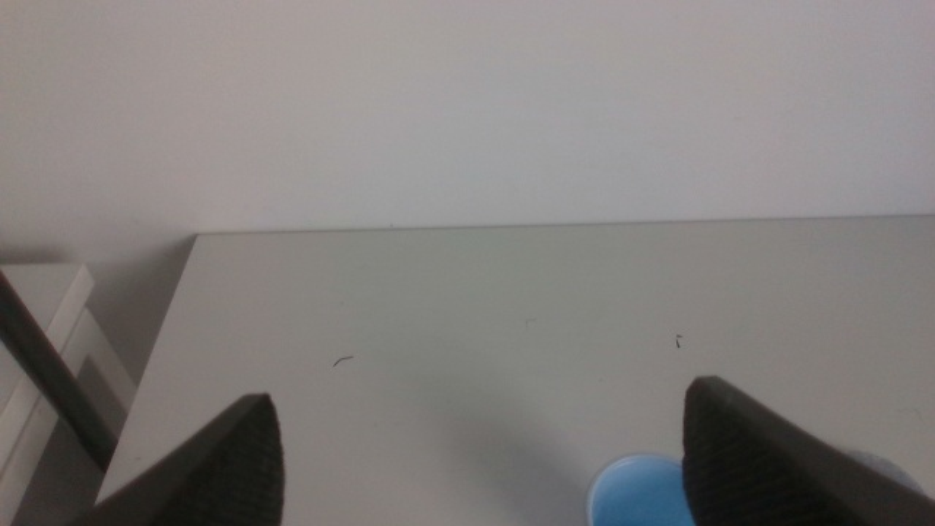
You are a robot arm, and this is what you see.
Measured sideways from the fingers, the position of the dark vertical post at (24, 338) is 24.3 cm left.
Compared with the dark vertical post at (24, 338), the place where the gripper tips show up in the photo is lower.
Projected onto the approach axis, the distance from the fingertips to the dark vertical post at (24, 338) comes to 22.1 cm.
